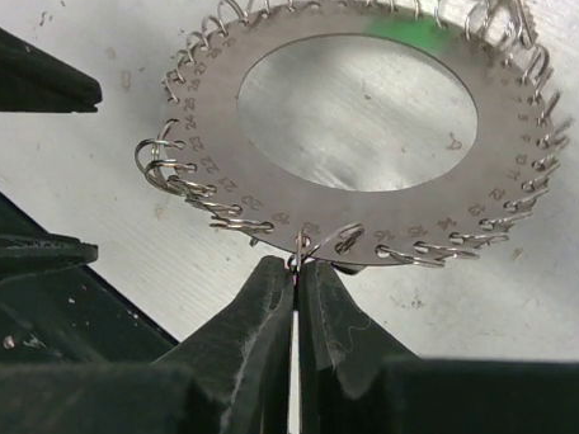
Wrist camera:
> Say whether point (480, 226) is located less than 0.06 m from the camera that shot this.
No
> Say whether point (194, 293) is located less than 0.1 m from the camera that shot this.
No
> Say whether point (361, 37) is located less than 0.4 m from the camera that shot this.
Yes
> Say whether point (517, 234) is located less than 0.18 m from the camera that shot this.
No
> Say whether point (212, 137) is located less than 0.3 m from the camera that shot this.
Yes
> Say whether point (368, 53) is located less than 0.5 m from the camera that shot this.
Yes
